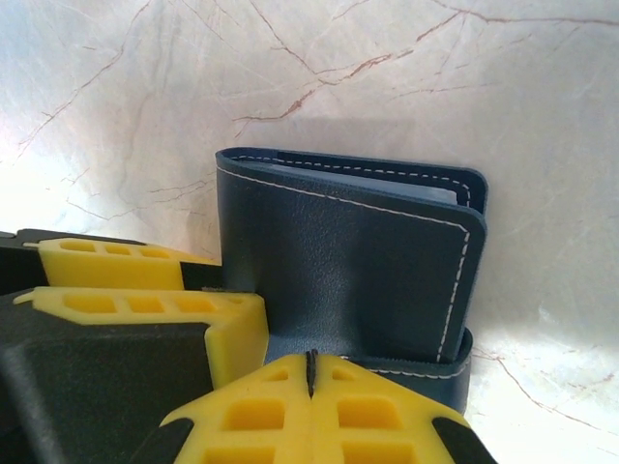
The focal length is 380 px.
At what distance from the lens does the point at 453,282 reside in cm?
8.1

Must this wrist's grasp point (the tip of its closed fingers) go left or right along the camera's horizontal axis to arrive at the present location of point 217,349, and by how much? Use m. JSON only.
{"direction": "left", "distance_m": 0.021}

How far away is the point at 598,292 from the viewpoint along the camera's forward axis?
3.37 inches

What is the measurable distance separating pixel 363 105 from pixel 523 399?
3.56 inches

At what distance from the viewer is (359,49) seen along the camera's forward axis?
0.094 metres

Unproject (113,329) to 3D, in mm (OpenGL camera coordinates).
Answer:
(-37, -19, -73)

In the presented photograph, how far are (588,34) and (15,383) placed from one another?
4.79 inches

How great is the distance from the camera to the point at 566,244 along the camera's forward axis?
0.086 metres

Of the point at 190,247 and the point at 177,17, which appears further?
the point at 190,247

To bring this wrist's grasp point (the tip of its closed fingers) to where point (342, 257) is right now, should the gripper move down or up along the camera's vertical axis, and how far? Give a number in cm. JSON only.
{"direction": "up", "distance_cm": 2.9}

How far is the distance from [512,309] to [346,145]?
0.061 meters

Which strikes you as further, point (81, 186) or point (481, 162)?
point (81, 186)

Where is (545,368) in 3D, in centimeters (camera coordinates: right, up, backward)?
(6.2, -3.5, -9.7)

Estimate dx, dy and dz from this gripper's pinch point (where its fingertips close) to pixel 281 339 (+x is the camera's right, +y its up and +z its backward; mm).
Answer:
(-8, 3, -20)

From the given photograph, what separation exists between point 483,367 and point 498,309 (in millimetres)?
19

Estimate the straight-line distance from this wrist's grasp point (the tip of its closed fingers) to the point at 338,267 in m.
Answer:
0.028

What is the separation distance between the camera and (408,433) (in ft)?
0.193

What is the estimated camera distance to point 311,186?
0.091 m

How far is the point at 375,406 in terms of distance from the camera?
0.071 metres

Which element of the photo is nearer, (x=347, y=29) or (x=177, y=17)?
(x=347, y=29)

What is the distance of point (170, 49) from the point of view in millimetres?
123

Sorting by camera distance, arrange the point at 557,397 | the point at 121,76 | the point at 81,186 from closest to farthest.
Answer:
the point at 557,397, the point at 121,76, the point at 81,186

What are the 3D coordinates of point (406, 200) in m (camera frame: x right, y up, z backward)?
(0.022, 0.007, -0.080)

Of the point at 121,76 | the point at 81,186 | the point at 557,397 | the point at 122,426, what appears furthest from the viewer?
the point at 81,186

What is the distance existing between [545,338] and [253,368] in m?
0.076

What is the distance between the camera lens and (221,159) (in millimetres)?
106

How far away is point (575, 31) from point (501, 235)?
0.145 ft
